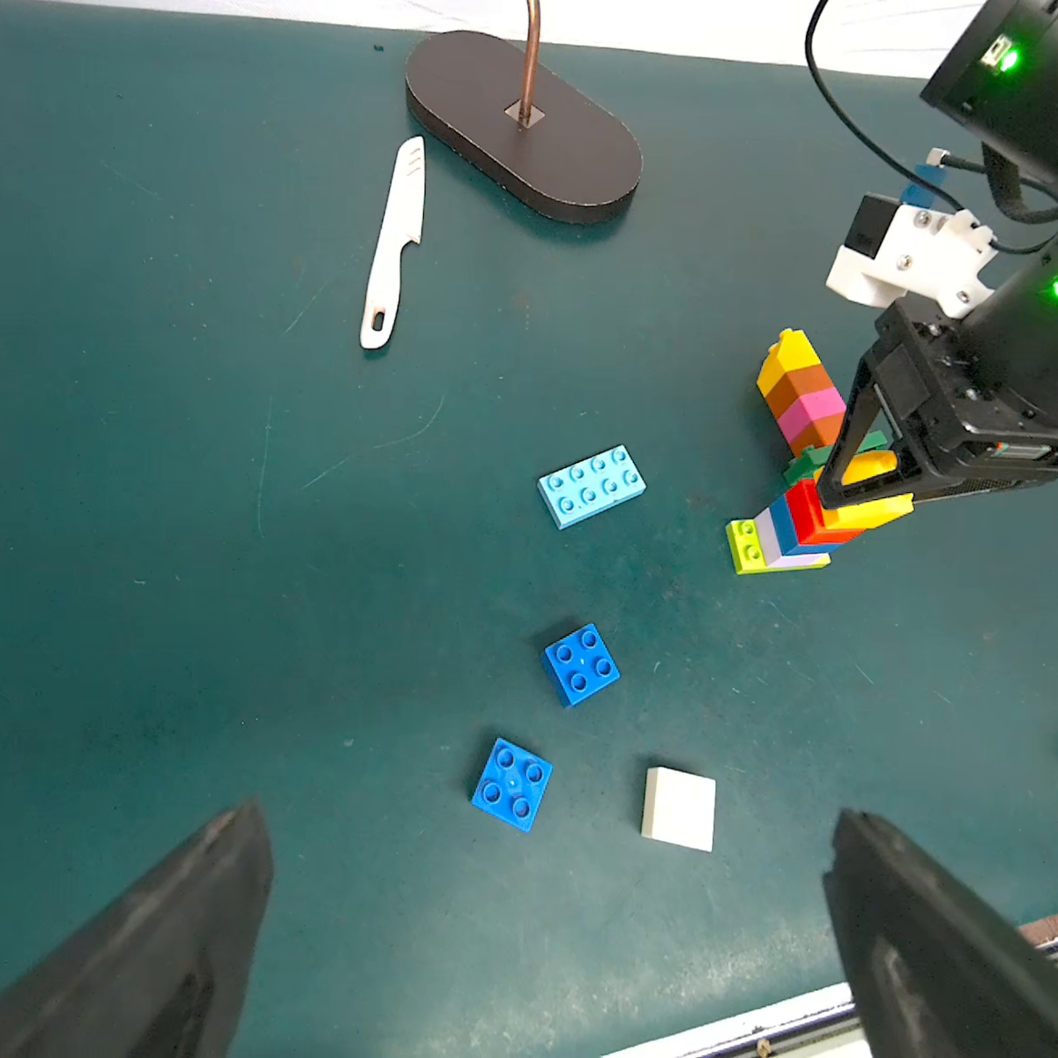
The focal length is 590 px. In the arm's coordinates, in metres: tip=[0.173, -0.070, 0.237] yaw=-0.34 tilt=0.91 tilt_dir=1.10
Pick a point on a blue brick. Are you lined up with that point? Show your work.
Blue brick: pixel (516, 773)
Going straight down, the gripper lands at: (475, 817)
Offset right in the picture ≈ 0.020 m
Offset up in the picture ≈ 0.020 m
Picture right, in the arm's axes = (cos(yaw), sin(yaw)) = (cos(-0.34), sin(-0.34)) = (0.943, -0.333)
Picture up, in the arm's axes = (-sin(yaw), cos(yaw)) = (0.333, 0.943)
Move = offset right * picture right + offset up * picture up = 0.020 * (0.943, -0.333) + 0.020 * (0.333, 0.943) = (0.026, 0.012) m
New position = tip + move = (0.173, -0.070) + (0.026, 0.012) = (0.199, -0.058) m
Length of the move = sqrt(0.026^2 + 0.012^2) = 0.029 m
Lined up (within 0.02 m)? 0.029 >= 0.02, so no
